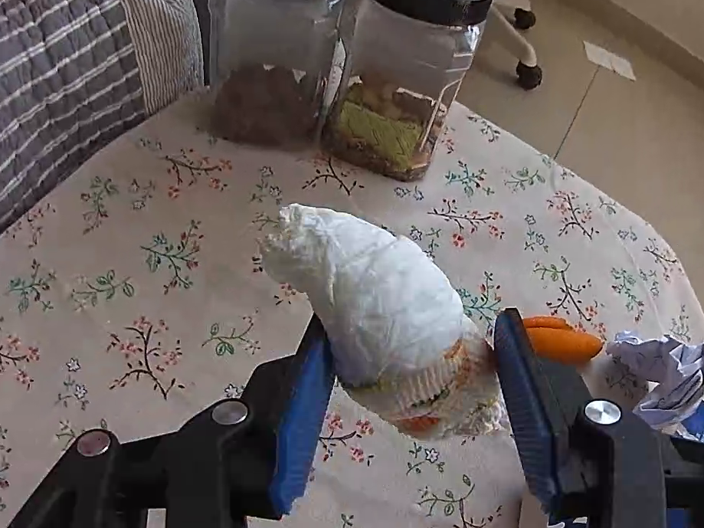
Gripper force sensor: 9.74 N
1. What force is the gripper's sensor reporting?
9.74 N
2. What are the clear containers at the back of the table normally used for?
Storing things, such as dry food
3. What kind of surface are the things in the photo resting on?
A table with a floral cloth
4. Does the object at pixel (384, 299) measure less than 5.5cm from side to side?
Yes.
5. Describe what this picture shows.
A gripper with blue-padded fingers holds a crumpled white wad above a floral tablecloth, with clear jars, an orange object and crumpled paper nearby.
